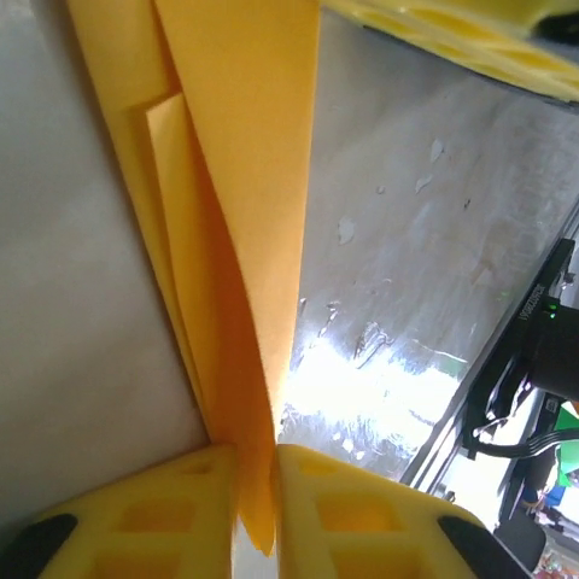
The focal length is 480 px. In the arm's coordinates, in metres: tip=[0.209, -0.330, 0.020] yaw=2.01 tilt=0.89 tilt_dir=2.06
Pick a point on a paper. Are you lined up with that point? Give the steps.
Paper: pixel (205, 83)
Where the gripper would land if lowered straight down: (256, 466)
Offset right in the image ≈ -0.010 m
Offset up in the image ≈ 0.069 m
Image right, in the arm's axes = (cos(yaw), sin(yaw)) = (cos(2.01), sin(2.01)) = (-0.425, 0.905)
Image up, in the arm's axes = (-sin(yaw), cos(yaw)) = (-0.905, -0.425)
Move = offset right · image right + offset up · image up = -0.010 · (-0.425, 0.905) + 0.069 · (-0.905, -0.425) = (-0.058, -0.038) m
New position = tip + move = (0.209, -0.330) + (-0.058, -0.038) = (0.151, -0.368) m
Distance to move = √((-0.058)² + (-0.038)²) = 0.069 m
Lined up (within 0.02 m)? 0.069 ≥ 0.02, so no
